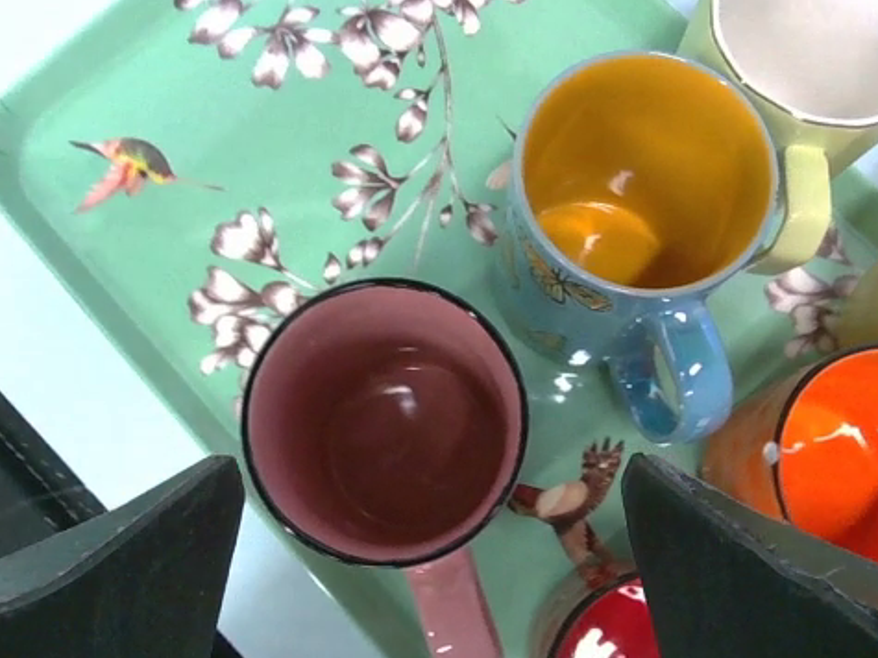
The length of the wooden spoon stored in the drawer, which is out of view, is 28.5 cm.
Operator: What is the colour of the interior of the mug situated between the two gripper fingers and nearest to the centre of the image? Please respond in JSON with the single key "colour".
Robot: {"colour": "dusky pink"}
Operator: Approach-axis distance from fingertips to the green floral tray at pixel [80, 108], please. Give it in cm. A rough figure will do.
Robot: The green floral tray at pixel [80, 108] lies ahead of the gripper tips, along the gripper axis, by 26 cm.
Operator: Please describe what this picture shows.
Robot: The picture shows several colourful mugs standing on a decorated tray, viewed from above, with two dark gripper fingers at the lower edges.
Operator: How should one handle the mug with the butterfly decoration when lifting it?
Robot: It should be grasped securely by its handle or rim and lifted gently, without knocking it against the neighbouring mugs.
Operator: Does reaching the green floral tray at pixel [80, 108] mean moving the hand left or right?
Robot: With respect to the fingers, the green floral tray at pixel [80, 108] is located on the left.
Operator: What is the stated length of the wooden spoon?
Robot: It is 28.5 cm.
